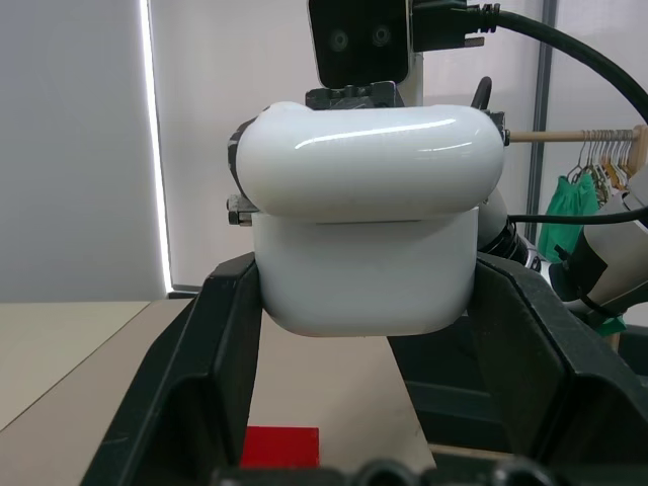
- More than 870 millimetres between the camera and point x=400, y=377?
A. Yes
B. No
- B
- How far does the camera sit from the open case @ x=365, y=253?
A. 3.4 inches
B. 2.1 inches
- A
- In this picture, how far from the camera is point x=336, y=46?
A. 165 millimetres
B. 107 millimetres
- A
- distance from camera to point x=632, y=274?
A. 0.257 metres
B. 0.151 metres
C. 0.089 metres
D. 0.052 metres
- A
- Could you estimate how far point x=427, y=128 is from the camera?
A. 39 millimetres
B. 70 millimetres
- B
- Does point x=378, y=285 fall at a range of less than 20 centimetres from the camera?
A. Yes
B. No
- A
